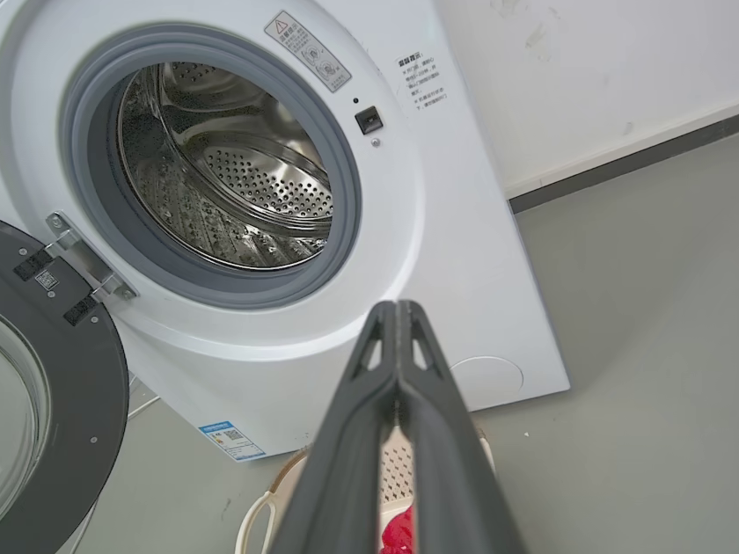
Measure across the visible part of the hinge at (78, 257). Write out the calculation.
Real size: about 11.4 cm
Edge pixels: (48, 226), (113, 294)
Size in pixels = sqrt((113 - 48)^2 + (294 - 226)^2) = 94 px
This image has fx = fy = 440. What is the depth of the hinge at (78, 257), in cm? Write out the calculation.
Distance from the camera = focal length * real size / size in pixels = 440 * 11.4 / 94 = 53.4 cm
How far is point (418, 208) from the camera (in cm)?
48.1
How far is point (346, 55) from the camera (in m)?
0.400
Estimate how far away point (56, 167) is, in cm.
50.0
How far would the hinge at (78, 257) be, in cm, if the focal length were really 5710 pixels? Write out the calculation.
Distance from the camera = focal length * real size / size in pixels = 5710 * 11.4 / 94 = 692.5 cm
